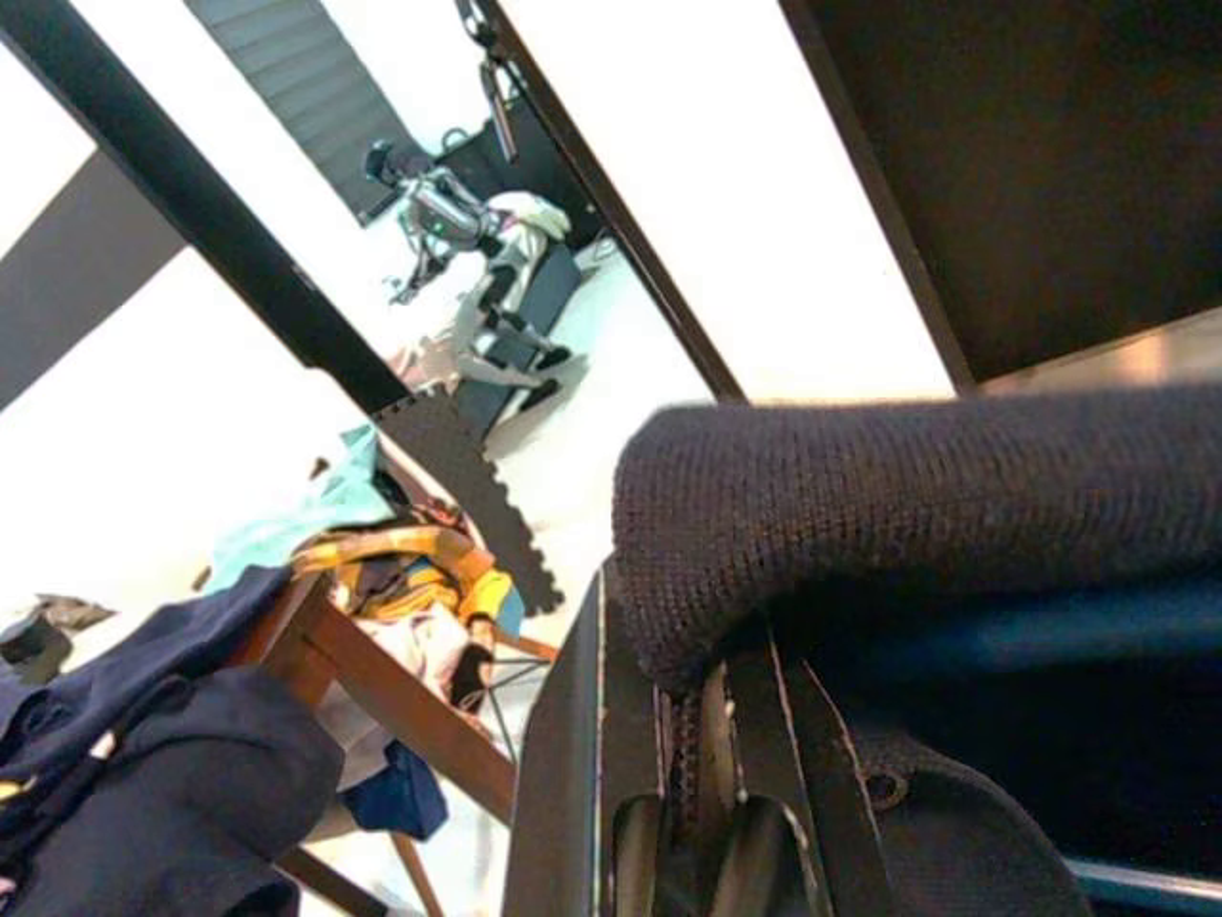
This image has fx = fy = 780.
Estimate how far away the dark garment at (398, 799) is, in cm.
87.6
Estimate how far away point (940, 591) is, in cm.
7.7
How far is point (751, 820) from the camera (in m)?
0.064
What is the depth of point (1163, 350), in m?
1.183
